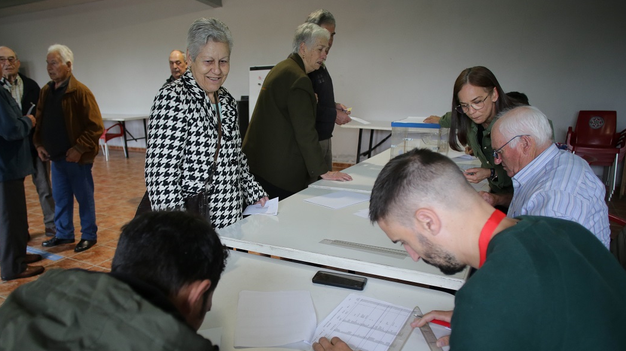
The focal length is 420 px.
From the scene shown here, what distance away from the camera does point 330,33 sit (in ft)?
9.42

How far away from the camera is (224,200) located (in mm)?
1753

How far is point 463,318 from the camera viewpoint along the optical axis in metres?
0.68

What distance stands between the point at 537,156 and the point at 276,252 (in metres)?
1.03

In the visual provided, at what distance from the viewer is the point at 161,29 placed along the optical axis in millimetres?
7986

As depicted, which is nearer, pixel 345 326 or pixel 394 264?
pixel 345 326

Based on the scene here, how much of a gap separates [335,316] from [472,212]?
19.9 inches

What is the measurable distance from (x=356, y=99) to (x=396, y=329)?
19.6 feet

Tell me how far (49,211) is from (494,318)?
4.08m

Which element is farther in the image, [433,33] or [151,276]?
[433,33]

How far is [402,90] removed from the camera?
6487 mm

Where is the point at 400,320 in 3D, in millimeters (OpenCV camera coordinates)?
(235, 391, 1132)

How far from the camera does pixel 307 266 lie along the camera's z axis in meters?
1.46

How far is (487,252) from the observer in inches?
29.9

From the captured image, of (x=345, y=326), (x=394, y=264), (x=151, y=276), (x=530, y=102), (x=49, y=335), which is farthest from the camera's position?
(x=530, y=102)

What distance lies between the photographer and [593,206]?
1450 mm

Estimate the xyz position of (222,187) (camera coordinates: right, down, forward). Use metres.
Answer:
(-0.38, 0.05, 1.73)

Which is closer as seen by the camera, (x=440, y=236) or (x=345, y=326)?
(x=440, y=236)

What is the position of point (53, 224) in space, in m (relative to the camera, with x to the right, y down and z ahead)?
(-2.40, 0.46, 3.71)

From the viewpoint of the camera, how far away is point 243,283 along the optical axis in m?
1.31

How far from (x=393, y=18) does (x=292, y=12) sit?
1.65m

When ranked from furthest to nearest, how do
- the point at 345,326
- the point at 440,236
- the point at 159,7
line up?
the point at 159,7 → the point at 345,326 → the point at 440,236

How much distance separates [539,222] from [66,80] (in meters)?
3.46
